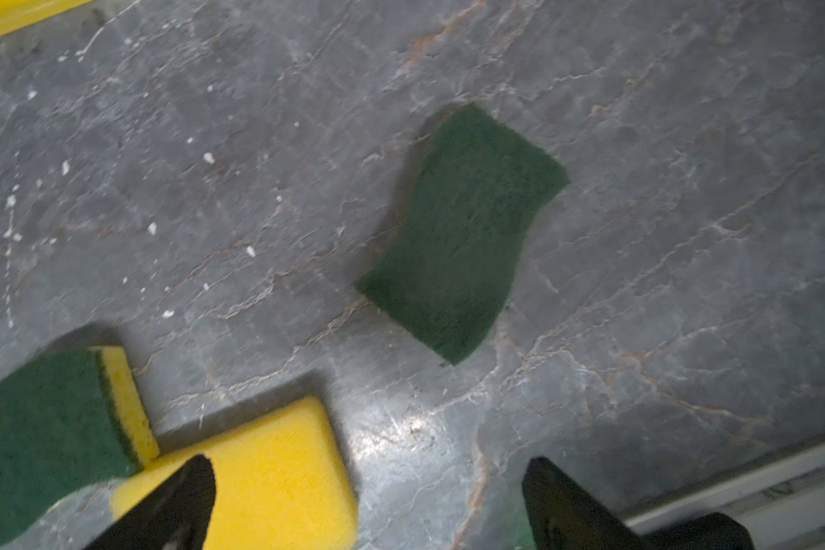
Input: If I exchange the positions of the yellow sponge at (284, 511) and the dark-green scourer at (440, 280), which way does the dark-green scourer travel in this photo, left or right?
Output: left
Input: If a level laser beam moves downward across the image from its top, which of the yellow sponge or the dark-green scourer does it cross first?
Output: the dark-green scourer
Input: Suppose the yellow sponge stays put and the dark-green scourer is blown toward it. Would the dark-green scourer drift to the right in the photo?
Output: no
